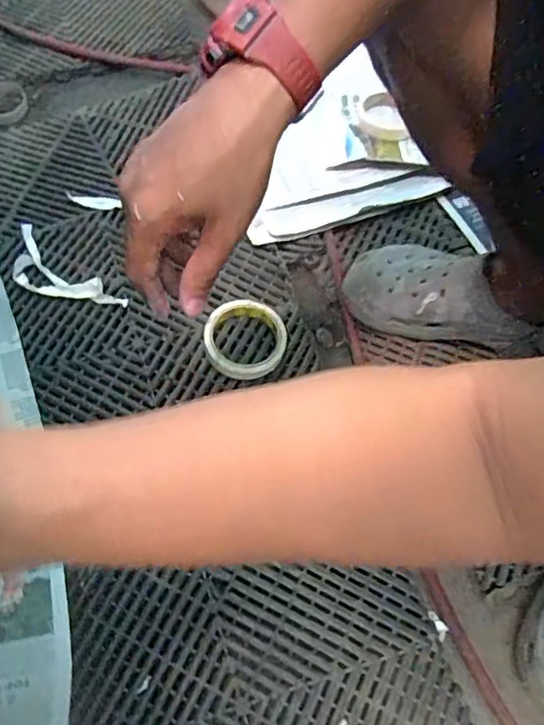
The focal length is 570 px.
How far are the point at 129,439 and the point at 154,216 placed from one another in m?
0.180

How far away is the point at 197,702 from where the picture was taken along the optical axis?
49.4 centimetres

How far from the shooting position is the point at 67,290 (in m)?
0.685

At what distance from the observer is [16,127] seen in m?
0.859

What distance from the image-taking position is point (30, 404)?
1.495 feet

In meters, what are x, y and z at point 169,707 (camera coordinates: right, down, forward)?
(-0.100, 0.322, 0.491)

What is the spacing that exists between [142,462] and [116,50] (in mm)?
949

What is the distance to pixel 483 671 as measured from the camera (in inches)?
21.70

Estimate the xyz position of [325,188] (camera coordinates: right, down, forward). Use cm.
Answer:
(5.7, -22.2, 80.6)

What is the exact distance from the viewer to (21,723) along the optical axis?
0.989ft

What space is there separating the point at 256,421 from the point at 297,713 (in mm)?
398

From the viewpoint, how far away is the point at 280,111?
1.195 feet

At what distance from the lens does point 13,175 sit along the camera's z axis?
80.3 centimetres

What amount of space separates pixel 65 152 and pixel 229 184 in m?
0.585

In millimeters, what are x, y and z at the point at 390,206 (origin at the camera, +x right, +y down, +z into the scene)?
(143, -197, 814)

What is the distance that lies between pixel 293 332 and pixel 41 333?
0.304m

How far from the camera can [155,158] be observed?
361 millimetres
